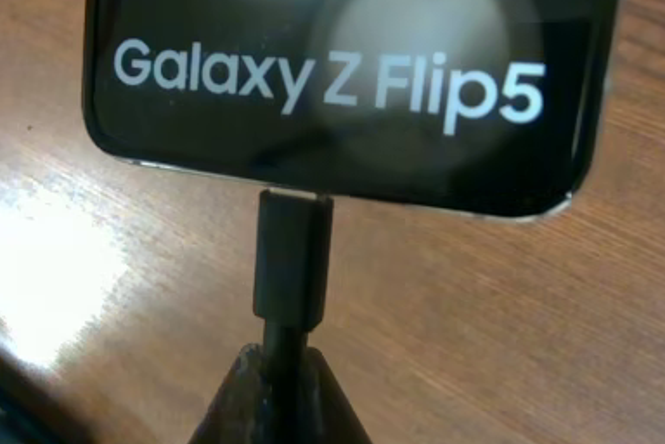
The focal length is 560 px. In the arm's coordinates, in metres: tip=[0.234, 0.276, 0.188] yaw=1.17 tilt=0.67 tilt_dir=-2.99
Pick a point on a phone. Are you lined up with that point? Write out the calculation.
Phone: at (354, 4)
Where the gripper would land, going straight down: (443, 286)
Offset right in the picture ~ 0.020 m (measured parallel to the ground, though from here the point appears left of the landing spot)
Offset up in the picture ~ 0.051 m
Picture right, in the arm's axes = (cos(yaw), sin(yaw)) = (cos(1.17), sin(1.17)) = (0.390, 0.921)
Picture up, in the arm's axes = (-sin(yaw), cos(yaw)) = (-0.921, 0.390)
Move = offset right * picture right + offset up * picture up = 0.020 * (0.390, 0.921) + 0.051 * (-0.921, 0.390) = (-0.039, 0.038) m
New position = tip + move = (0.234, 0.276) + (-0.039, 0.038) = (0.195, 0.314) m
Distance to move = sqrt((-0.039)**2 + 0.038**2) = 0.054 m
Lined up (within 0.02 m)? 0.054 >= 0.02, so no
